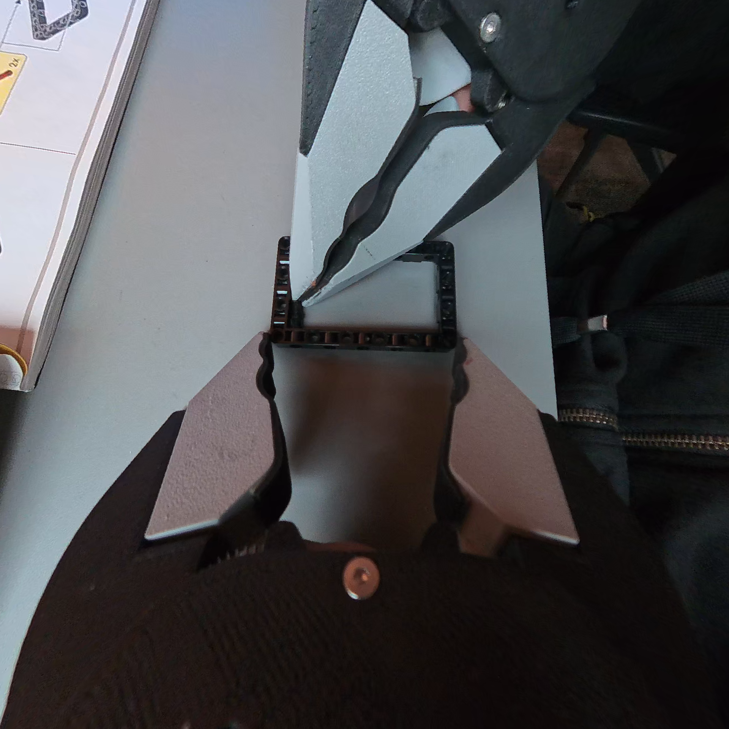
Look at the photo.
(1) How long would a straight line from point (702, 609) to the grey table at (177, 276) be? Report lengths in inches.
Solution: approx. 11.1 in
(2) Camera-to-grey table at (177, 276) range? Report lengths in inches.
Solution: approx. 6.0 in
(3) For the log: distance between point (26, 426) and point (405, 46)? Report lengths in inches.
Solution: approx. 8.1 in
(4) Give me the depth of point (123, 605). Report lengths in inches.
Solution: approx. 2.0 in
(5) What's the z-distance of point (696, 228) from the camera? Report lengths in inches.
Solution: approx. 7.0 in
(6) Which of point (392, 494) and point (405, 46) is at the front, depth-wise?
Solution: point (405, 46)
(7) Let me check the distance from point (696, 228) to point (316, 423). Report lengths in inches.
Solution: approx. 9.5 in
(8) Determine the distance from point (123, 605) to point (392, 494). Report lengths in inches.
Solution: approx. 4.2 in
